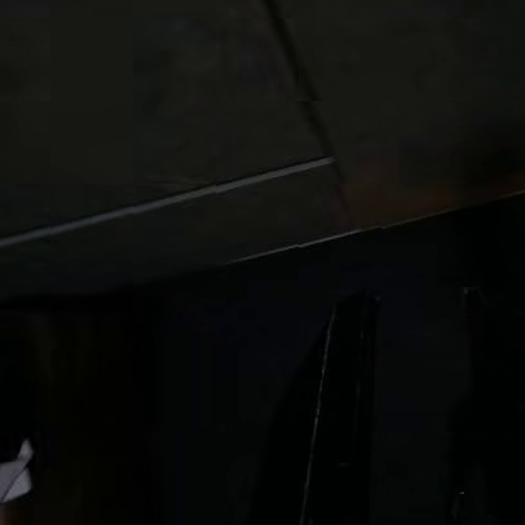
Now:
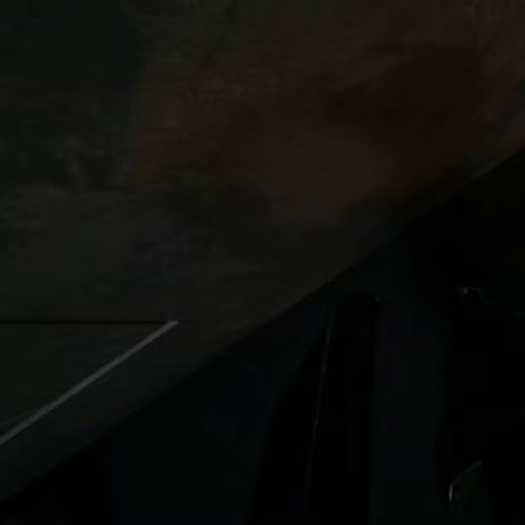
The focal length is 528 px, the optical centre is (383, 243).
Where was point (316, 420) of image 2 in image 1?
on the gripper
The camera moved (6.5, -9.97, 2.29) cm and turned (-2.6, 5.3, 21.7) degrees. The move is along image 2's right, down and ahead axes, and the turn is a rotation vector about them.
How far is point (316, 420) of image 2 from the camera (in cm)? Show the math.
Same point in image 1: it moves with the camera, so can't triangulate
Estimated depth ≈ 7.0 cm
